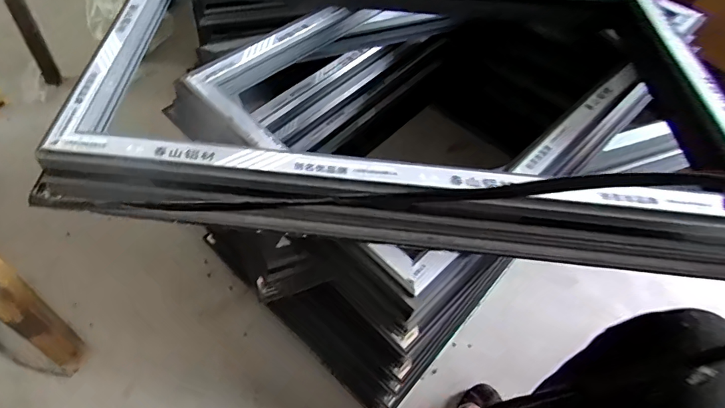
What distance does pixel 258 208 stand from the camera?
1.778 ft

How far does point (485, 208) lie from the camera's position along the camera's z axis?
1.814 ft

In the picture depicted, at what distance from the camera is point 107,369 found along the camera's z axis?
0.926m

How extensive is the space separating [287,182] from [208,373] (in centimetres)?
63.7

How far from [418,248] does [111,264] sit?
79.4 cm

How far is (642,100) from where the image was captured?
824 millimetres

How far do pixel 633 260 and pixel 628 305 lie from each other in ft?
2.102

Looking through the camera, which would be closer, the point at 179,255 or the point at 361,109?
the point at 179,255

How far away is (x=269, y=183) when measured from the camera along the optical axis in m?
0.521

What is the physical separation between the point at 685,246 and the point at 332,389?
2.192ft

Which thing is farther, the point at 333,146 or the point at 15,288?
the point at 333,146

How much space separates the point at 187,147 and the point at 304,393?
25.65 inches

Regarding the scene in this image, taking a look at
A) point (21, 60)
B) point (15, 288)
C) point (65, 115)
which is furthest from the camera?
point (21, 60)

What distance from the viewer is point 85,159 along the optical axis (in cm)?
48.6

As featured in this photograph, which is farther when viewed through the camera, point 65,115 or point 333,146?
point 333,146

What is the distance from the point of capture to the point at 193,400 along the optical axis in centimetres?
93.6

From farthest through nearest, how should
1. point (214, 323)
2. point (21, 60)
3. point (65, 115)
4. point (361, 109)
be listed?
1. point (21, 60)
2. point (361, 109)
3. point (214, 323)
4. point (65, 115)

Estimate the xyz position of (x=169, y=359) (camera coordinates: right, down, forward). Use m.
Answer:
(-0.417, 0.332, 0.965)

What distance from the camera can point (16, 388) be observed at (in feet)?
2.875

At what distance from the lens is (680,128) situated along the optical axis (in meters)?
0.776

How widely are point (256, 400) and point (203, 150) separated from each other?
0.640m

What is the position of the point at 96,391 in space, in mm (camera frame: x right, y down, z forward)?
(-547, 383, 901)

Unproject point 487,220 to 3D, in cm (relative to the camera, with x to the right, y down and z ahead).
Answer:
(13.8, 1.7, 56.4)
